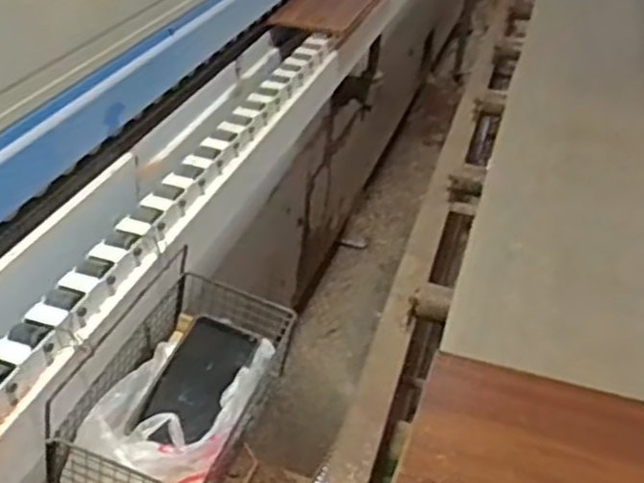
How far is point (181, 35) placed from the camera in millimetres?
959

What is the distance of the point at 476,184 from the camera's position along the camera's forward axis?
145.5cm

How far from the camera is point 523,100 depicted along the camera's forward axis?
170.3 centimetres

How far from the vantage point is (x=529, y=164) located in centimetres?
154.1

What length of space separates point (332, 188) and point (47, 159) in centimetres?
139.9

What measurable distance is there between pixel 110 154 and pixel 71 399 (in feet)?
1.08

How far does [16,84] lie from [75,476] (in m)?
0.35

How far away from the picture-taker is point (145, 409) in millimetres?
729

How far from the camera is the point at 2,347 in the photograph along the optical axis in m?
0.56

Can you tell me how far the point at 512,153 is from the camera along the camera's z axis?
1570 millimetres

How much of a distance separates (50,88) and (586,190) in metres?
1.12

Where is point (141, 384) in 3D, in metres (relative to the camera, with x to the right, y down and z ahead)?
(-0.180, 0.143, 0.726)

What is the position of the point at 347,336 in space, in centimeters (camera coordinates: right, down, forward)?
(6.9, 27.7, 216.2)

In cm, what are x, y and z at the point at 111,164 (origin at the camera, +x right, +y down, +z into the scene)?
(-24.0, -8.6, 85.1)

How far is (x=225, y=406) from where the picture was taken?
716 millimetres

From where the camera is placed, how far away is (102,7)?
0.77 metres

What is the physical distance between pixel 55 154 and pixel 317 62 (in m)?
0.54

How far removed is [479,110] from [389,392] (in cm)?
106.3
